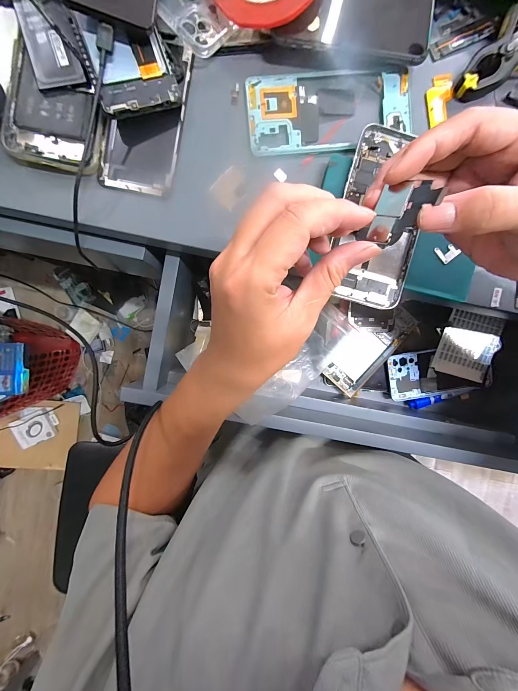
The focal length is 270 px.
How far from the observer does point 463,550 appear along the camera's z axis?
0.660ft

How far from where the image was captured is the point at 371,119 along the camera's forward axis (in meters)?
0.271

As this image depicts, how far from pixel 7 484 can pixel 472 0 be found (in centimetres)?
159.8

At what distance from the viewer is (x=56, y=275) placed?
0.966m

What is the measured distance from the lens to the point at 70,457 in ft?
1.247

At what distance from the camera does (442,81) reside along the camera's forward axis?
27.2 cm

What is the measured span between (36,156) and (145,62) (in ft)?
0.433

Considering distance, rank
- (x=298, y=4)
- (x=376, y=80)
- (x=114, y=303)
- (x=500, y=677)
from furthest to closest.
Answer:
(x=114, y=303) > (x=376, y=80) > (x=298, y=4) > (x=500, y=677)

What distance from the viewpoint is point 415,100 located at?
0.272 m

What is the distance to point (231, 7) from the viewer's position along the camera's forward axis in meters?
0.241

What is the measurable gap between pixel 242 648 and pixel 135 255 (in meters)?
0.344

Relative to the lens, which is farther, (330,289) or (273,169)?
(273,169)

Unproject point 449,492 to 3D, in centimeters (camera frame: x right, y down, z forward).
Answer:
(17.4, 13.4, 24.6)

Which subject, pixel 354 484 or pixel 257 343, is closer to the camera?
pixel 257 343

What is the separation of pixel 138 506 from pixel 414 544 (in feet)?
0.806

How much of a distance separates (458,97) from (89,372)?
1.143m

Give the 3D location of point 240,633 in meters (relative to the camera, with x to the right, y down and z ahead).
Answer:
(-0.011, 0.166, 0.155)

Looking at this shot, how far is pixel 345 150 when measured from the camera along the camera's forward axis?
26.8 centimetres

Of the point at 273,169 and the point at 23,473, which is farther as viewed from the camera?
the point at 23,473

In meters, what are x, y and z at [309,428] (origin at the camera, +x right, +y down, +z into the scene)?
(0.064, 0.106, 0.343)

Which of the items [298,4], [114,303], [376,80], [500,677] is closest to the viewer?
[500,677]

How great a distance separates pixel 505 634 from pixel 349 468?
0.151 meters

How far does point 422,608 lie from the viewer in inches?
6.31
